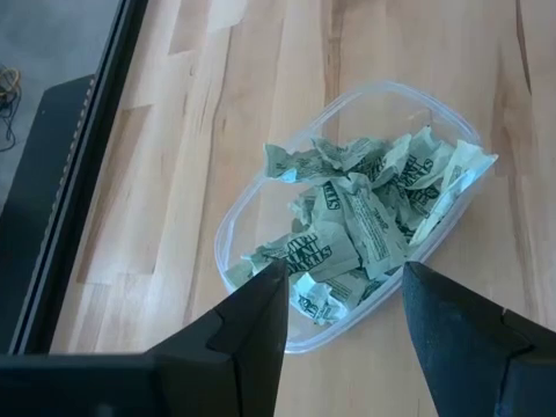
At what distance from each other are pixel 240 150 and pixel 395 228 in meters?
0.15

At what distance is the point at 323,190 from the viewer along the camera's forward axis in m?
0.19

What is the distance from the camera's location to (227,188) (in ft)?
0.94

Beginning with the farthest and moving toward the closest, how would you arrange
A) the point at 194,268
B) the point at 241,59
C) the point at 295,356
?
the point at 241,59 > the point at 194,268 > the point at 295,356

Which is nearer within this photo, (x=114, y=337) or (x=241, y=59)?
(x=114, y=337)

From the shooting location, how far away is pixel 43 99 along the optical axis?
2277 millimetres

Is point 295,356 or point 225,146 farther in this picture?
point 225,146

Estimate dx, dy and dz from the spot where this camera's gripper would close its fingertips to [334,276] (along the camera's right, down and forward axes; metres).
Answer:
(0.008, 0.014, 0.078)

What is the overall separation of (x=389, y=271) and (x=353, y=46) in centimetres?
17.8

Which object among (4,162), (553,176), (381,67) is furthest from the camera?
(4,162)

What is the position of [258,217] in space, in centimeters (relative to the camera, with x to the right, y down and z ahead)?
(-1.3, 0.6, 26.6)

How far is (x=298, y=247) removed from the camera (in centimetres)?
18.3

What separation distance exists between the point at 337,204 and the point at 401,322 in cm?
7.5

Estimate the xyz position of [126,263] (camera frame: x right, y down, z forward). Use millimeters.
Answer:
(-120, 44, 312)

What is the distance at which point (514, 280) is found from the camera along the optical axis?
0.18 m

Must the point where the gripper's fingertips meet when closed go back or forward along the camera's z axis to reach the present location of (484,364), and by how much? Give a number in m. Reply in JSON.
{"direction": "back", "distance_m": 0.047}

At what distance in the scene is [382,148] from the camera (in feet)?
0.68

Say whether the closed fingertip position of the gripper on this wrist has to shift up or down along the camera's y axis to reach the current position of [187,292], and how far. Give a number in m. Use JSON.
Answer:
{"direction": "down", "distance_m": 0.040}

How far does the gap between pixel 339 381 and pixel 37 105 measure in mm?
2614

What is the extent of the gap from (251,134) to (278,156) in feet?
0.34

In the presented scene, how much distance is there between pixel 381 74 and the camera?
0.26 m

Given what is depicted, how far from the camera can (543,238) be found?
0.18 meters

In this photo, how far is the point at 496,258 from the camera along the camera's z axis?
185mm

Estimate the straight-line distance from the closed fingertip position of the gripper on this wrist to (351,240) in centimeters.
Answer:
8.0

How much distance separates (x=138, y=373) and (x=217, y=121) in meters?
0.30

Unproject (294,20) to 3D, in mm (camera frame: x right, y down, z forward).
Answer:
(15, -157, 314)

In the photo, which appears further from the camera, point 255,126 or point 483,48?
point 255,126
